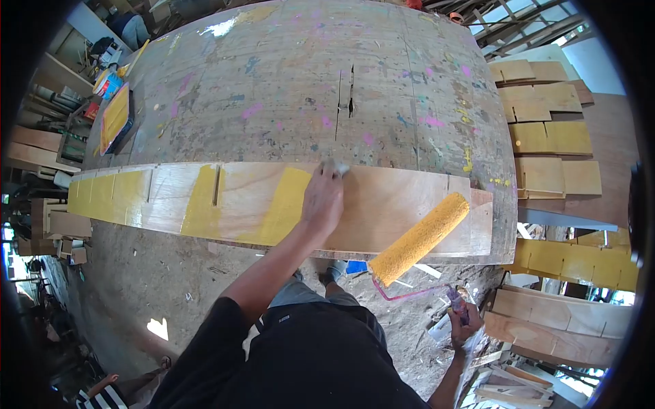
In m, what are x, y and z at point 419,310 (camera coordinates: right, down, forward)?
(0.688, 0.711, 1.300)

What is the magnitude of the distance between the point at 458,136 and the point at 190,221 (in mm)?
848

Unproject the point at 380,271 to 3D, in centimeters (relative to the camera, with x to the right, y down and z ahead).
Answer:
(9.9, 10.3, 35.5)

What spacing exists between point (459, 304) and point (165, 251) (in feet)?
6.374

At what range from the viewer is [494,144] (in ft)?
1.791

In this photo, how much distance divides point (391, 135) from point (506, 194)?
47.6cm

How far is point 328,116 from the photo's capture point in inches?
22.82

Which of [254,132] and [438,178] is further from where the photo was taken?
[254,132]

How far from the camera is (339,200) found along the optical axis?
15.46 inches

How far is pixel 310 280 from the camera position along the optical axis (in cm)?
137.3

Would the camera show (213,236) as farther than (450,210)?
Yes

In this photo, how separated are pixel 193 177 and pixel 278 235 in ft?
0.974

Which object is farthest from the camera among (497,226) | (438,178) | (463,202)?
(497,226)

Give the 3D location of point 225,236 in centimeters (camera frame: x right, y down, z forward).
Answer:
(-24.6, 5.8, 47.6)

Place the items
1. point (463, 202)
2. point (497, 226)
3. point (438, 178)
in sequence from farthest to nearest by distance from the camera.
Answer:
point (497, 226) → point (438, 178) → point (463, 202)

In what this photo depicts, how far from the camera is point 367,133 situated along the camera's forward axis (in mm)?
569

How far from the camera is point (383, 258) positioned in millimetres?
364

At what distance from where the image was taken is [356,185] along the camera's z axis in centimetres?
47.6

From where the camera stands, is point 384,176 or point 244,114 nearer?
point 384,176

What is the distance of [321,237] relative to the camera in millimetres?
393

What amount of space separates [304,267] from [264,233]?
972 mm

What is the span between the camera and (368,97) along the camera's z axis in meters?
0.577

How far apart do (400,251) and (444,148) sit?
1.347ft
